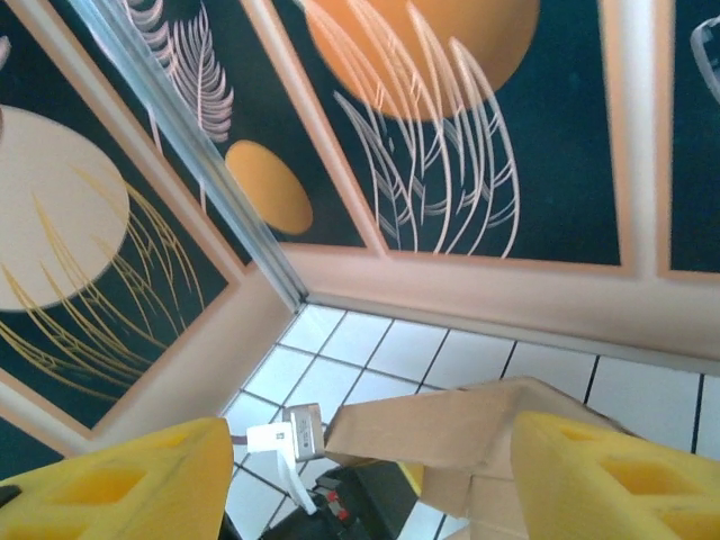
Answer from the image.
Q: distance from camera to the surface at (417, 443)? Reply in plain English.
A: The distance from the camera to the surface at (417, 443) is 9.2 inches.
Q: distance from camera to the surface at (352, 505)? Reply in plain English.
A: The distance from the camera to the surface at (352, 505) is 12.4 inches.
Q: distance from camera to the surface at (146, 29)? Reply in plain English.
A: The distance from the camera to the surface at (146, 29) is 23.5 inches.
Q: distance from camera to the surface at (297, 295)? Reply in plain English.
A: The distance from the camera to the surface at (297, 295) is 35.3 inches.
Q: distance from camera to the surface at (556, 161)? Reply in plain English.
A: The distance from the camera to the surface at (556, 161) is 16.7 inches.
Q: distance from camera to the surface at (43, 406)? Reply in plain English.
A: The distance from the camera to the surface at (43, 406) is 23.5 inches.
